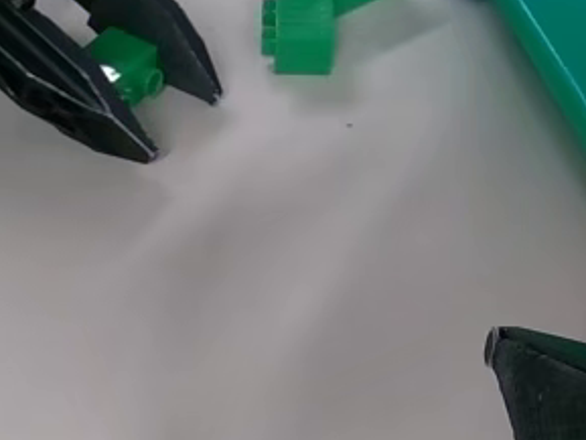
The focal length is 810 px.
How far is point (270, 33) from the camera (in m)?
0.273
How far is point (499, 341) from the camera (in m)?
0.102
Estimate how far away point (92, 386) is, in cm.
21.5
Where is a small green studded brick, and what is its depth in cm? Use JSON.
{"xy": [299, 19], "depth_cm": 26.9}
